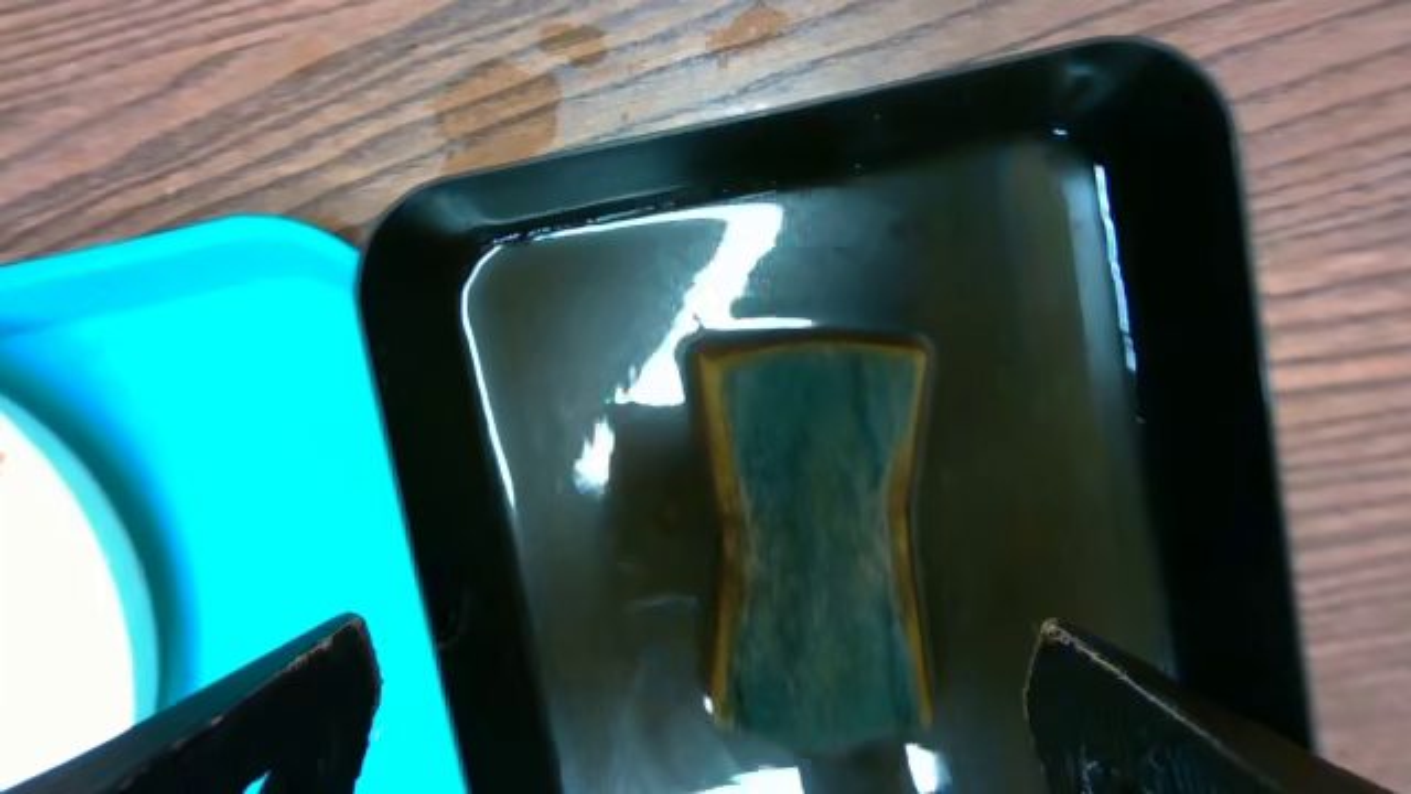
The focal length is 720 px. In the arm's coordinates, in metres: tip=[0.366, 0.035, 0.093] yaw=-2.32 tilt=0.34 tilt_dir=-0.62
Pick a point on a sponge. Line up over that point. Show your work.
Sponge: pixel (812, 530)
Where the gripper would land: (715, 506)
Error right in the picture ≈ 0.023 m
Error up in the picture ≈ -0.003 m
Picture right, in the arm's axes = (cos(yaw), sin(yaw)) = (cos(-2.32), sin(-2.32)) = (-0.681, -0.732)
Picture up, in the arm's axes = (-sin(yaw), cos(yaw)) = (0.732, -0.681)
Move = error right × picture right + error up × picture up = 0.023 × (-0.681, -0.732) + (-0.003) × (0.732, -0.681) = (-0.018, -0.015) m
New position = tip + move = (0.366, 0.035) + (-0.018, -0.015) = (0.348, 0.020) m
Length of the move = √((-0.018)² + (-0.015)²) = 0.023 m
Lined up already (within 0.02 m)? 0.023 ≥ 0.02, so no
